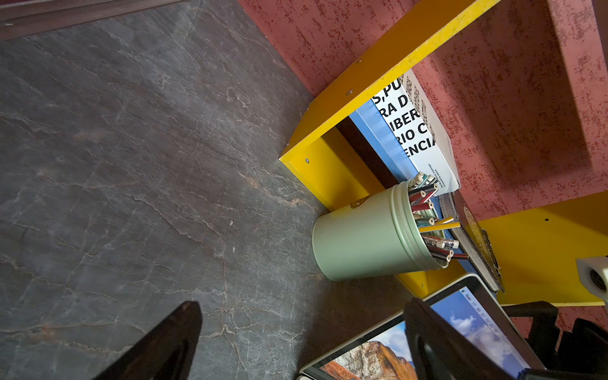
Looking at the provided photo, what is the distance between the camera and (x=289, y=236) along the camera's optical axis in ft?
1.020

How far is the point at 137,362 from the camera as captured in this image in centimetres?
6.2

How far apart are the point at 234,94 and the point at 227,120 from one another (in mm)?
54

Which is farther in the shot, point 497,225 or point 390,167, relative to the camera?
point 497,225

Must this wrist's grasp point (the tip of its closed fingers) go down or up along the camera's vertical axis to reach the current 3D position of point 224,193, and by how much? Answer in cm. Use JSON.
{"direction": "up", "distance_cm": 4.5}

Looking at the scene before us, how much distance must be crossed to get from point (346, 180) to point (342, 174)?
16 mm

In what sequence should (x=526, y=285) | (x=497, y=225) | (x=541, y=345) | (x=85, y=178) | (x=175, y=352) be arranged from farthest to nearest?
(x=497, y=225) > (x=526, y=285) > (x=541, y=345) > (x=85, y=178) > (x=175, y=352)

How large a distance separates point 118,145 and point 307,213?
0.249 meters

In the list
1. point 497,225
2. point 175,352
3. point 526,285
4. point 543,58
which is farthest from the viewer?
point 497,225

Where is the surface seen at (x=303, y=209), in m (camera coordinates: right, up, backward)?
(0.002, -0.031, -0.350)

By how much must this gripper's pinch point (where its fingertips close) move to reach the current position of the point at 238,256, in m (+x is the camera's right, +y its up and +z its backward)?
(-0.073, -0.023, -0.154)

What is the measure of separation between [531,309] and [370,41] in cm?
47.1

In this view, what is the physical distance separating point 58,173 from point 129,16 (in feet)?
0.673

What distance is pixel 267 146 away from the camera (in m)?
0.344

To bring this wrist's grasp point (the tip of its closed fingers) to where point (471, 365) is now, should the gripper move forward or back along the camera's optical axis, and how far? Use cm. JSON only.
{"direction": "back", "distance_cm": 3.5}

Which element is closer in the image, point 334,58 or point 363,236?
point 363,236

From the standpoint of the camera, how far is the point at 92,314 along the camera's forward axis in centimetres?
15.7

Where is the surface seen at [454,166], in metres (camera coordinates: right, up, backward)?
(0.268, 0.037, -0.373)

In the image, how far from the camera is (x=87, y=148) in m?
0.189

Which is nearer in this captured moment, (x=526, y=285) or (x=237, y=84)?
(x=237, y=84)

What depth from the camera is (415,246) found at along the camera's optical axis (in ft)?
0.772

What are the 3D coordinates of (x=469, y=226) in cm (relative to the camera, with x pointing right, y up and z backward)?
(31.7, -6.6, -40.3)

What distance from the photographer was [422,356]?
0.083 meters

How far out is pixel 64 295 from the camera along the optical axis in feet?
0.498

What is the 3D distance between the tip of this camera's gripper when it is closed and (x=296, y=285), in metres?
0.209

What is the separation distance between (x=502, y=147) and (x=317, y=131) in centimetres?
48.3

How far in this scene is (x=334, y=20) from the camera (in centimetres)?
42.9
